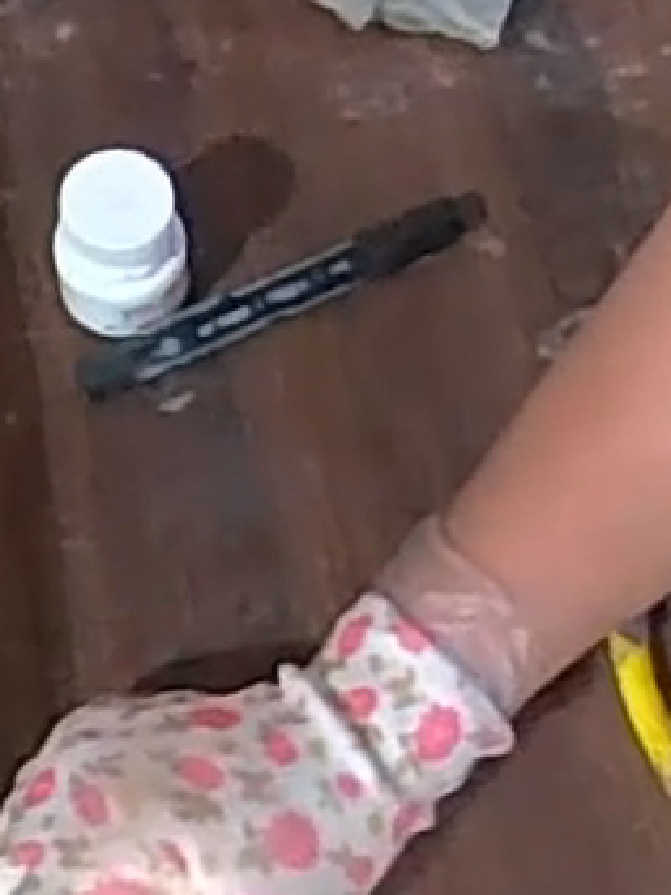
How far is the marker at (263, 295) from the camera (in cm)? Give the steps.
Edges: (83, 385), (483, 204)
True span across the view ≈ 13.6 cm
Span in the image = √((483 − 83)² + (385 − 204)²) = 439 px
Focal length ≈ 1780 px
Depth = focal length × true span ÷ span in the image = 1780 × 13.6 ÷ 439 = 55.1 cm
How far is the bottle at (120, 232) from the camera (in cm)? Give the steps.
Edges: (120, 147), (120, 340)
True span across the view ≈ 5.9 cm
Span in the image = 340 − 147 = 193 px
Depth = focal length × true span ÷ span in the image = 1780 × 5.9 ÷ 193 = 54.4 cm
